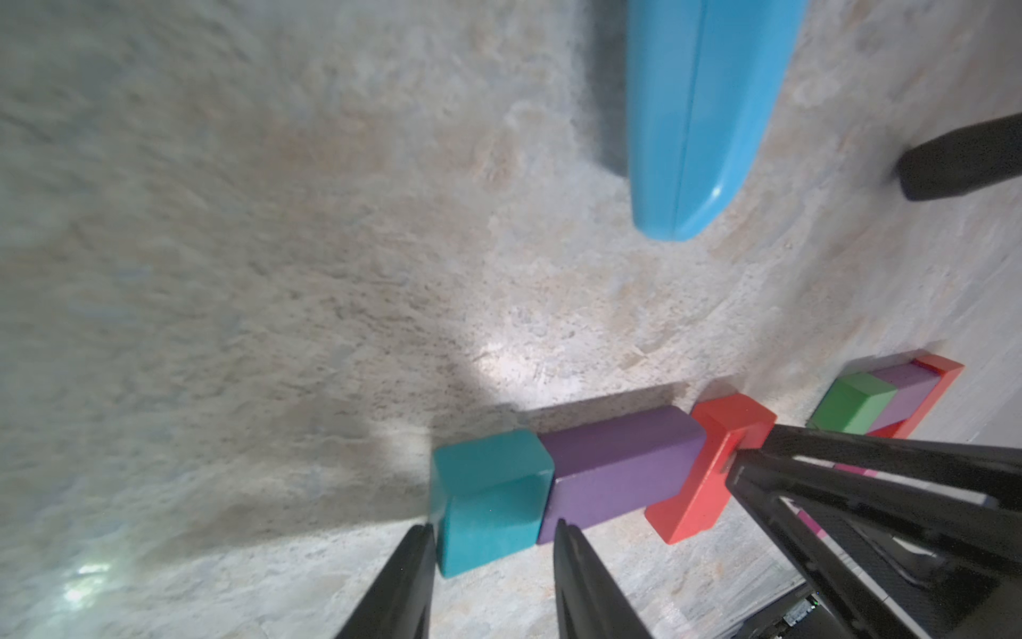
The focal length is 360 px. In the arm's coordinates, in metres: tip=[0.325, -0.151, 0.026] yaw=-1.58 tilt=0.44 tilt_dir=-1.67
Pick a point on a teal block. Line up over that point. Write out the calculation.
Teal block: at (489, 498)
Spot straight below the gripper: (498, 535)
Offset right in the image ≈ -0.002 m
Offset up in the image ≈ 0.016 m
Image right, in the arm's axes = (cos(yaw), sin(yaw)) = (cos(-1.58), sin(-1.58)) = (-0.009, -1.000)
Image up, in the arm's axes = (-sin(yaw), cos(yaw)) = (1.000, -0.009)
Move = offset right * image right + offset up * image up = -0.002 * (-0.009, -1.000) + 0.016 * (1.000, -0.009) = (0.016, 0.002) m
Goal = tip + move = (0.325, -0.151) + (0.016, 0.002) = (0.341, -0.149) m
Distance to move = sqrt(0.016^2 + 0.002^2) = 0.016 m
Already lined up (within 0.02 m)? 0.016 < 0.02, so yes
